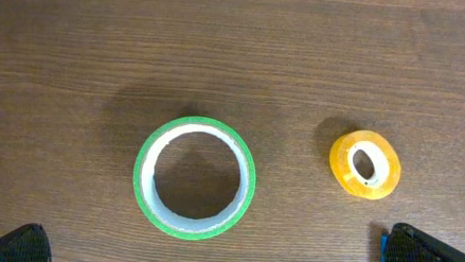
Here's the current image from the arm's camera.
Judged by actual dimensions rather than image size, the smaller of the yellow tape roll at (372, 188) and the green tape roll at (185, 228) is the yellow tape roll.
Considering only the image's vertical axis, the way the green tape roll at (185, 228) lies from the yellow tape roll at (372, 188) is down.
Which way the yellow tape roll at (372, 188) moves to reach the green tape roll at (185, 228), left or right in the image: left.
